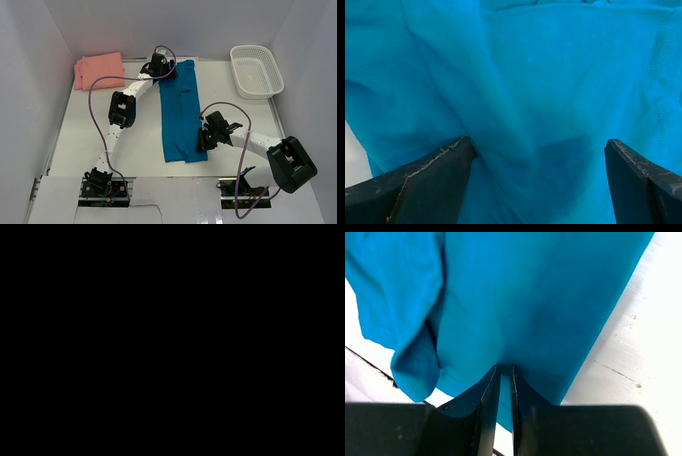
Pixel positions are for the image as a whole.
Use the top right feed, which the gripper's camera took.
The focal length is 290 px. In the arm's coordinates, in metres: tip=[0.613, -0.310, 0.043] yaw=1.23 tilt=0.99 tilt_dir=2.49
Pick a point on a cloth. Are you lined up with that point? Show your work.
Cloth: pixel (558, 65)
Where the gripper would land if it went straight down: (532, 144)
Error right in the image ≈ 0.013 m
Error up in the image ≈ 0.042 m
Image right, in the arm's axes = (cos(yaw), sin(yaw)) = (cos(1.23), sin(1.23)) = (0.334, 0.942)
Image up, in the arm's axes = (-sin(yaw), cos(yaw)) = (-0.942, 0.334)
Move = error right · image right + error up · image up = 0.013 · (0.334, 0.942) + 0.042 · (-0.942, 0.334) = (-0.035, 0.026) m
Goal = tip + move = (0.613, -0.310) + (-0.035, 0.026) = (0.578, -0.284) m
Distance to move = √((-0.035)² + 0.026²) = 0.044 m
Lined up (within 0.02 m)? 0.044 ≥ 0.02, so no
